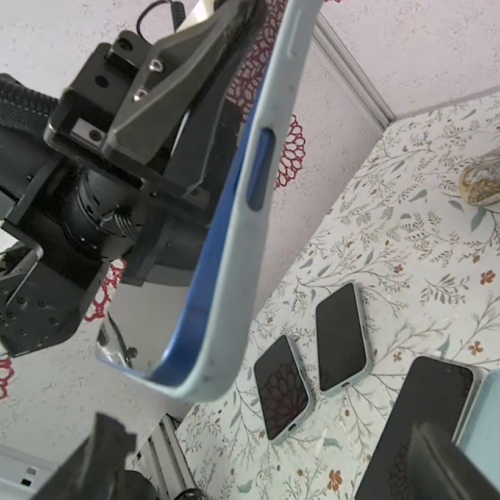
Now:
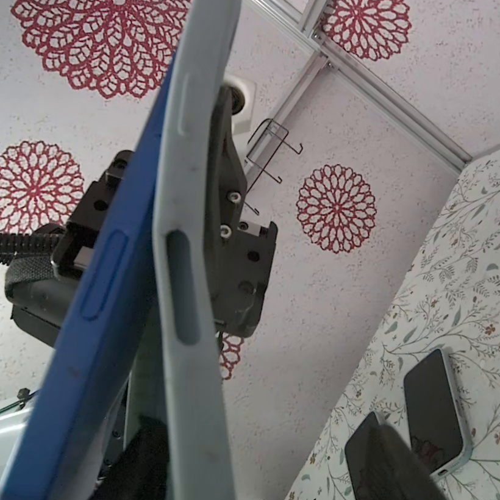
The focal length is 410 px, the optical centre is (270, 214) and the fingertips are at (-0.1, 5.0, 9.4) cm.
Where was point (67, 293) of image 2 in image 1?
[23, 153]
